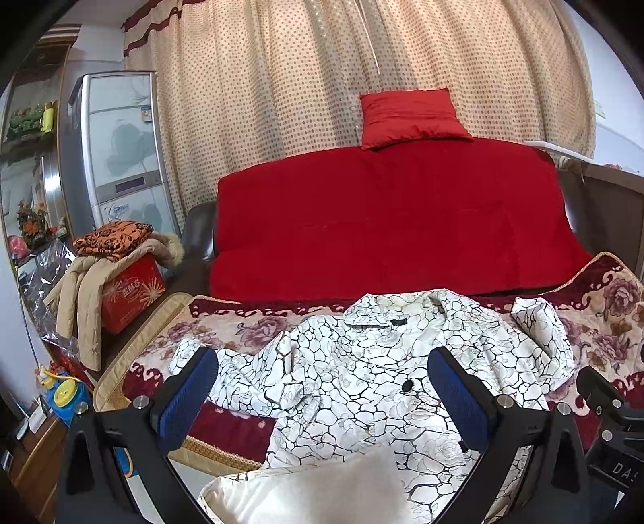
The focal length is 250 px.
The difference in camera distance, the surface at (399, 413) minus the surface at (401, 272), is -14.5 in.
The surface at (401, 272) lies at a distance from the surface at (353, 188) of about 13.0 in.
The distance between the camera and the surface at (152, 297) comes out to 30.0 in.
